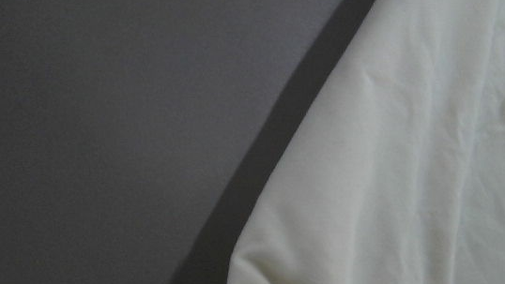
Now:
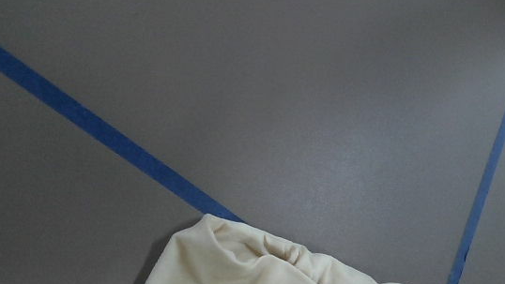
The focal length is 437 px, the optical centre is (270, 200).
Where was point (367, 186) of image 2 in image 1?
out of view
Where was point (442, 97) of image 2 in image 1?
out of view
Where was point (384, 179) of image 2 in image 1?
out of view
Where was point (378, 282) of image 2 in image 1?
out of view
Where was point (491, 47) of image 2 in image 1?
out of view
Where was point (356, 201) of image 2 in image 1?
out of view
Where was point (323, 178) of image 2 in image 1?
out of view
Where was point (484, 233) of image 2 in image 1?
out of view
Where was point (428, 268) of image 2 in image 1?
out of view
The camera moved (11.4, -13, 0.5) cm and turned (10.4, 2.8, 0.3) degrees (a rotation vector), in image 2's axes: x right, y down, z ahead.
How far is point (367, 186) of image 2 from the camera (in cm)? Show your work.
Match in image 1: out of view, so can't triangulate
Depth by eye ≈ 28.5 cm
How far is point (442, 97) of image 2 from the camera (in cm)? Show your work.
Match in image 1: out of view, so can't triangulate
Depth by eye ≈ 33.1 cm
